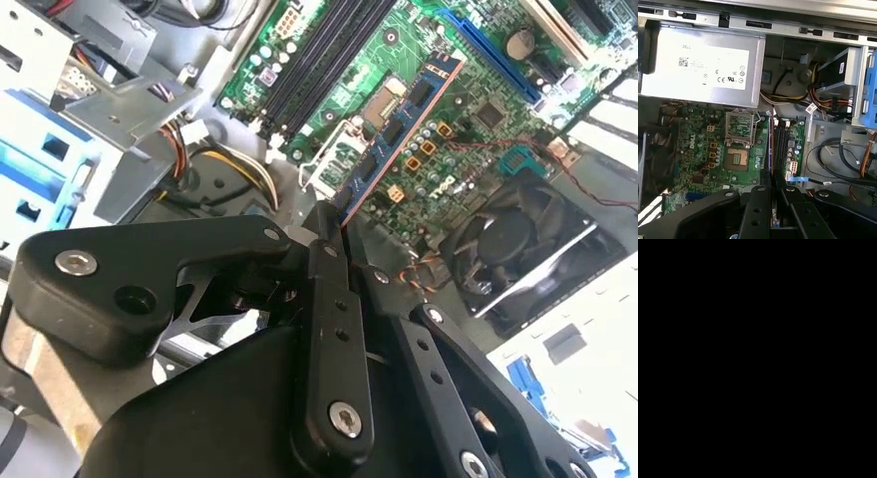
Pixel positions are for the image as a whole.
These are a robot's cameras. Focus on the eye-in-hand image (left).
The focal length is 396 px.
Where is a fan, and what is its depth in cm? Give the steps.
Pixel: (509, 244)
Edge pixels: (463, 297), (578, 208)
Size in the image = √((578 - 463)² + (297 - 208)²) = 145 px
Real size ≈ 8.9 cm
Depth = focal length · real size / size in the image = 396 · 8.9 / 145 = 24.3 cm
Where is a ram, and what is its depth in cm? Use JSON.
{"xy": [404, 123], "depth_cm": 14.1}
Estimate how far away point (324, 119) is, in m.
0.327
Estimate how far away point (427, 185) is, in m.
0.356
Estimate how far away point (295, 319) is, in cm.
9.6
